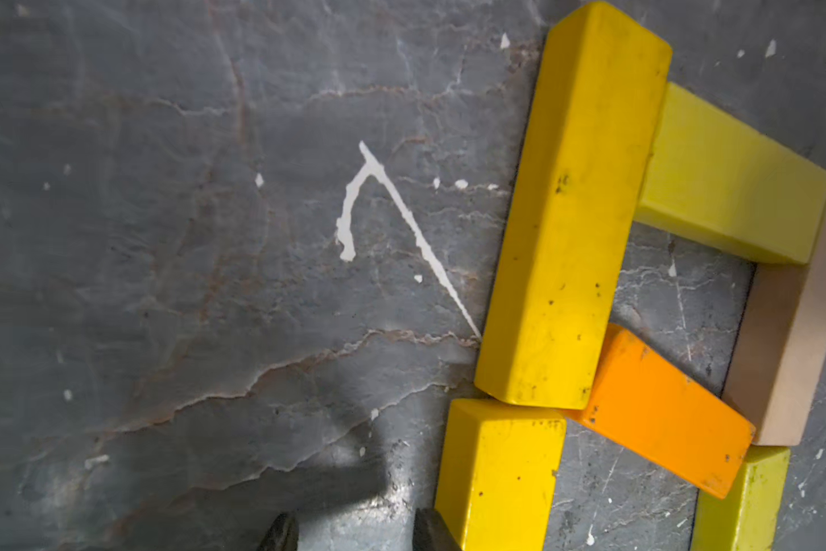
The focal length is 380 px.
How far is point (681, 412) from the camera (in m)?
0.121
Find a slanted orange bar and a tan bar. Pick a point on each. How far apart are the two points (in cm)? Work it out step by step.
Slanted orange bar: at (669, 413), depth ≈ 11.9 cm
Tan bar: at (800, 318), depth ≈ 13.5 cm
Gap across the image ≈ 6.6 cm
Depth gap = 13.5 - 11.9 = 1.6 cm
Total distance = √(gap across the image² + depth gap²) = √(6.6² + 1.6²) = 6.8 cm
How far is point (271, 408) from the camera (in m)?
0.090
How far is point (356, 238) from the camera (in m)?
0.090
